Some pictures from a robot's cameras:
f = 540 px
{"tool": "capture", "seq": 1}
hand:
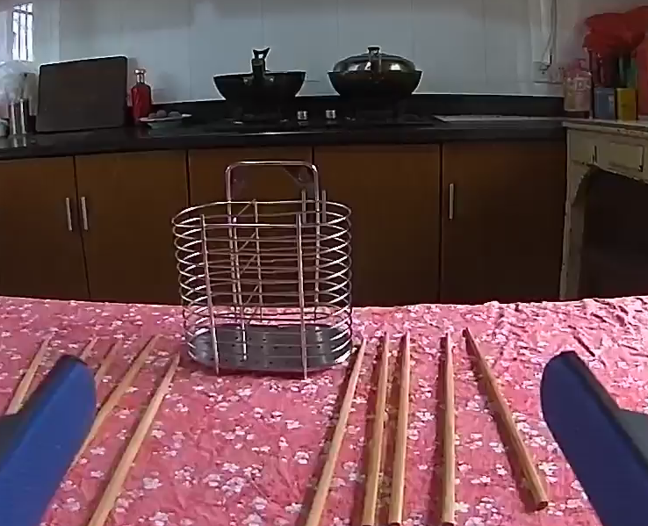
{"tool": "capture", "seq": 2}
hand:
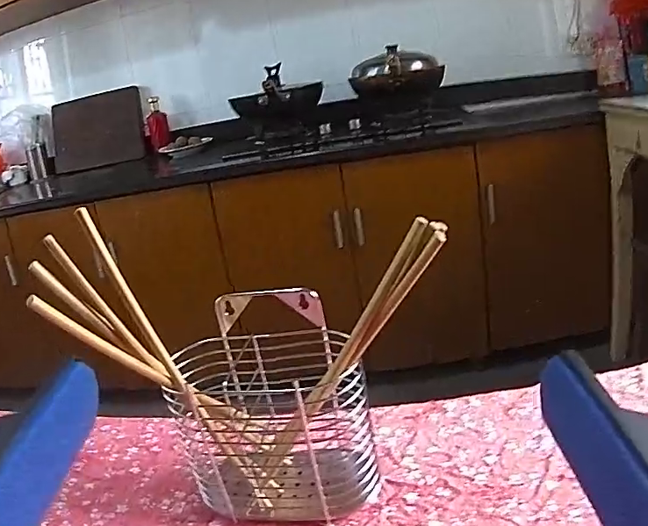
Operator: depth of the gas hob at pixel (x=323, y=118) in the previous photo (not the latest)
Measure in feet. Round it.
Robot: Roughly 6 feet
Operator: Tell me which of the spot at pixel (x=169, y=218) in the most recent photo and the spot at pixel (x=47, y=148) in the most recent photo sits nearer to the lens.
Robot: The spot at pixel (x=169, y=218) in the most recent photo
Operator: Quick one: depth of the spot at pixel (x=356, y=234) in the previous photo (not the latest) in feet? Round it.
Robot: Roughly 5 feet
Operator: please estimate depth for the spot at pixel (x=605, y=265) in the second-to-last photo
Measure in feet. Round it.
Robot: Roughly 4 feet
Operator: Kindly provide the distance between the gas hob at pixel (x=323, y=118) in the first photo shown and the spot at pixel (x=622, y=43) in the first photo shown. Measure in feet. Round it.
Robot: Roughly 4 feet
